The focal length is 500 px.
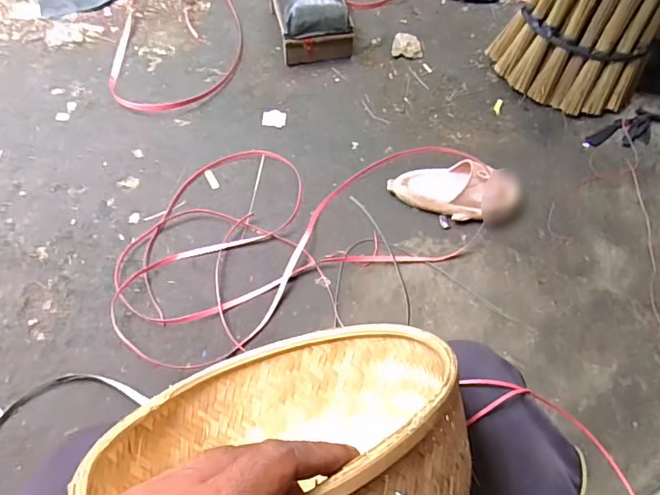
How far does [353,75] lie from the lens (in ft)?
4.022

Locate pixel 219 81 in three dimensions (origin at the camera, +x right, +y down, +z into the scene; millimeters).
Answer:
(-266, -399, 1215)

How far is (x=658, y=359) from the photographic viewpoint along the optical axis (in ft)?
2.918

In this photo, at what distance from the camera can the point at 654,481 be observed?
793 mm

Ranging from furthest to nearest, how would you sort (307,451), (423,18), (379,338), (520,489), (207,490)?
(423,18) → (379,338) → (520,489) → (307,451) → (207,490)

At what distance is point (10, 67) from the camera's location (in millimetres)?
1221

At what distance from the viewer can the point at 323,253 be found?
978 mm

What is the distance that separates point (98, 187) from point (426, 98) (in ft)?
2.525

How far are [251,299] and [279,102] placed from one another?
0.505 m

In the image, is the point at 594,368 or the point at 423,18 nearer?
the point at 594,368

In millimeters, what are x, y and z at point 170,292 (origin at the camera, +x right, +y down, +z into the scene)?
(-298, 85, 950)

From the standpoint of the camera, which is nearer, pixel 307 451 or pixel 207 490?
pixel 207 490

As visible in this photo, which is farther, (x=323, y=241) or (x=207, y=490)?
(x=323, y=241)

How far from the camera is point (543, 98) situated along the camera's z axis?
3.740 feet

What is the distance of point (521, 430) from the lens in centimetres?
39.4

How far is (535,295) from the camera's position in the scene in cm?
96.2

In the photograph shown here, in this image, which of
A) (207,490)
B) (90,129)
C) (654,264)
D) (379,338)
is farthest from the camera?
(90,129)

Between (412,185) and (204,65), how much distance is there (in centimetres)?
61.1

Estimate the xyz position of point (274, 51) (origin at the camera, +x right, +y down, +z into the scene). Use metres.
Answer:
(-0.135, -0.485, 1.242)

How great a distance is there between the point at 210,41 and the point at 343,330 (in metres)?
1.052

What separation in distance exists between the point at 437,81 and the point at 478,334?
0.652 metres

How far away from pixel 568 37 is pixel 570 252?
1.494 ft

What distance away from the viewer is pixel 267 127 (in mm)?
1147
